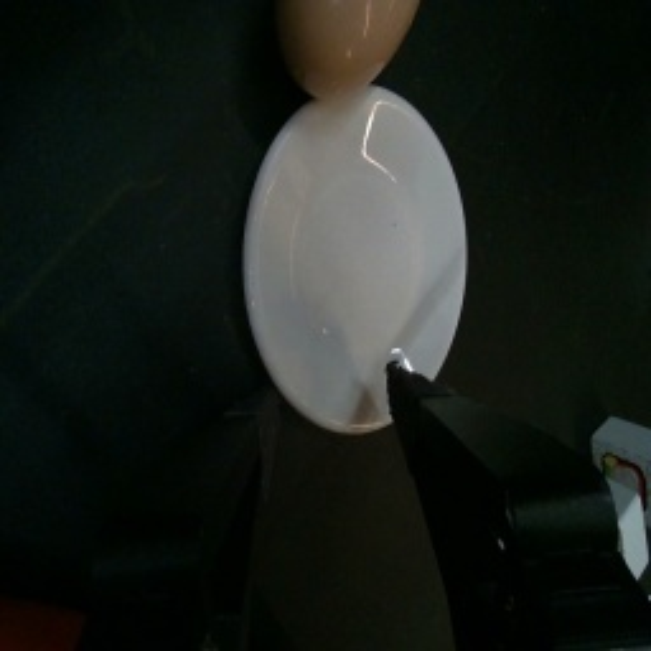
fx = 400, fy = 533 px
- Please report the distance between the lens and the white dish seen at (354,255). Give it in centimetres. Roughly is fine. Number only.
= 16
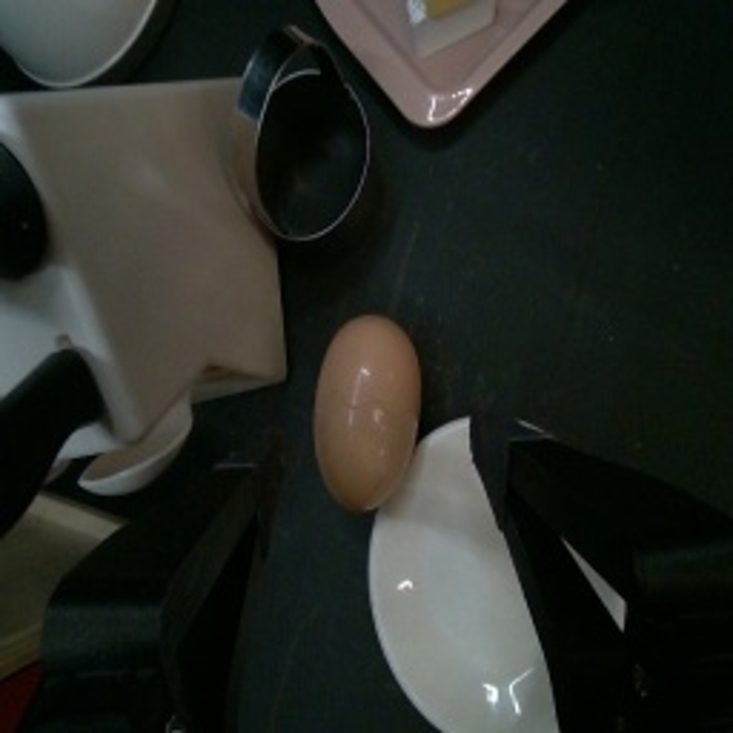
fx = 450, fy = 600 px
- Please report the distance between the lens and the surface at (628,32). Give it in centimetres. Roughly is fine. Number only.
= 22
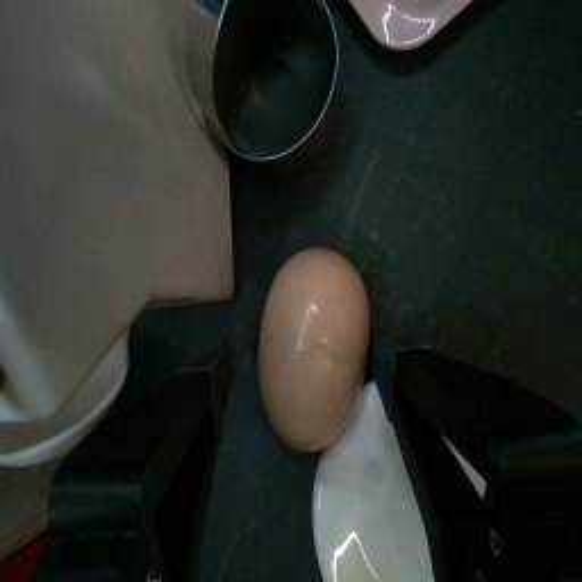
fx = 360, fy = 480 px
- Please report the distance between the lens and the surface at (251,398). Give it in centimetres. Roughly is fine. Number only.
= 18
